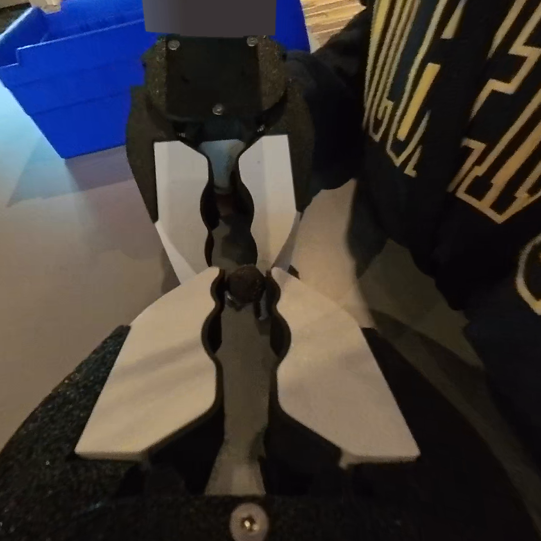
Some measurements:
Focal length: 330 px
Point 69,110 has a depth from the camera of 323 millimetres.
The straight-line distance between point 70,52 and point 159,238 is 187 millimetres.
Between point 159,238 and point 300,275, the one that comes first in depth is point 300,275.
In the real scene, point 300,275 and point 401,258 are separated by 66 millimetres, point to point.
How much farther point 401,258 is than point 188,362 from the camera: 143 millimetres.
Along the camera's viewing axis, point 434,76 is 153 millimetres out.
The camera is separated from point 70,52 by 287 millimetres.
